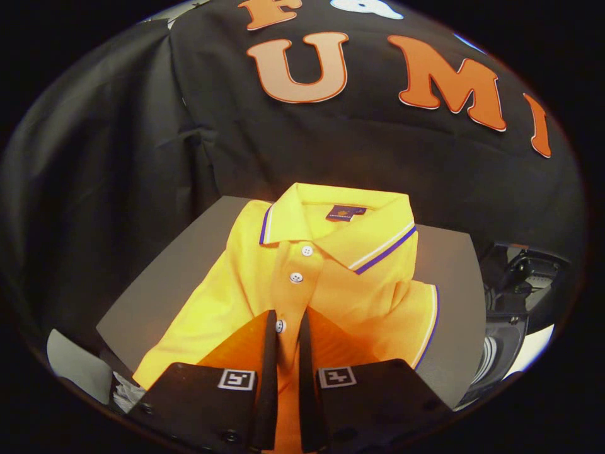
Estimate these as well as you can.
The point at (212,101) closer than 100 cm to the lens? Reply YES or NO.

YES

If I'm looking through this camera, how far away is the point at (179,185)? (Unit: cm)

64.9

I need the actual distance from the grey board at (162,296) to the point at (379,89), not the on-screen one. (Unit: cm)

72.0

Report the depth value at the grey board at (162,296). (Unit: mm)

166

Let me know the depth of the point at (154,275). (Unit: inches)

7.4

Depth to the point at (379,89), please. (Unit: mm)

424

